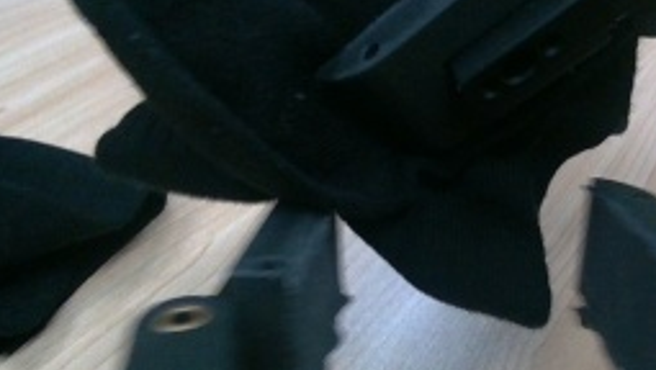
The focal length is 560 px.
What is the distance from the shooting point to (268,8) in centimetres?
8.7

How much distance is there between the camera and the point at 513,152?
0.097 metres

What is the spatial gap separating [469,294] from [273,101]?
52mm

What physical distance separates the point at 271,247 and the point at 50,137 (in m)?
0.238

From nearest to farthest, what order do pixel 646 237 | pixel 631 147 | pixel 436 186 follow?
1. pixel 646 237
2. pixel 436 186
3. pixel 631 147

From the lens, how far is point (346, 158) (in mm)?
88

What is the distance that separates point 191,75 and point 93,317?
150 millimetres

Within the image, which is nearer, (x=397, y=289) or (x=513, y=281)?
(x=513, y=281)

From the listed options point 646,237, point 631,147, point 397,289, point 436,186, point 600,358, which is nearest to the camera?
point 646,237

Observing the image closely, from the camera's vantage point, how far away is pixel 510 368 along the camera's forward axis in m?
0.163

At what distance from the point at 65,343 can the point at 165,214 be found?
2.31 inches

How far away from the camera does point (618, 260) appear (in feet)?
0.271

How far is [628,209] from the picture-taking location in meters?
0.083

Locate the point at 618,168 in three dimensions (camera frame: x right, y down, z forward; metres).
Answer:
(0.119, -0.007, 0.214)

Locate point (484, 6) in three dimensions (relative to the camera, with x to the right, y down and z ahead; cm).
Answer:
(2.2, -2.5, 7.7)

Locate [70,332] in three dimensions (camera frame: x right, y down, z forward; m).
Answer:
(-0.085, 0.050, 0.200)

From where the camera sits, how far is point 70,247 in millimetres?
205

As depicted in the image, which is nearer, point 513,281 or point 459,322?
point 513,281

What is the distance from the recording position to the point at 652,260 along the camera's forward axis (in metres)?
0.072

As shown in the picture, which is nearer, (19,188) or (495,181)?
(495,181)

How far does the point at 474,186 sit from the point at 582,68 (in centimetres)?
2.7

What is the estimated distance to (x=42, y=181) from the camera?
21.7 cm
